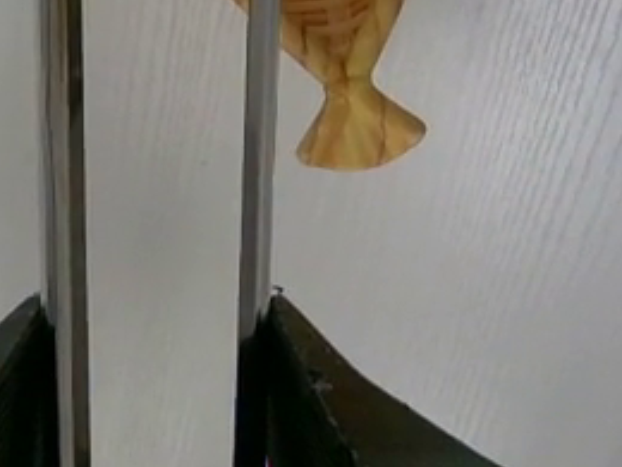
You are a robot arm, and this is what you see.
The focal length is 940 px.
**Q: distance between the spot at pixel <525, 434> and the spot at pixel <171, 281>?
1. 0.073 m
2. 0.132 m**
2. 0.132 m

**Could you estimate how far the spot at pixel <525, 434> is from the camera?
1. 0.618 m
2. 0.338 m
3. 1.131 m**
2. 0.338 m

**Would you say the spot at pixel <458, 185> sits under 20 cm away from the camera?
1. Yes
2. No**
2. No

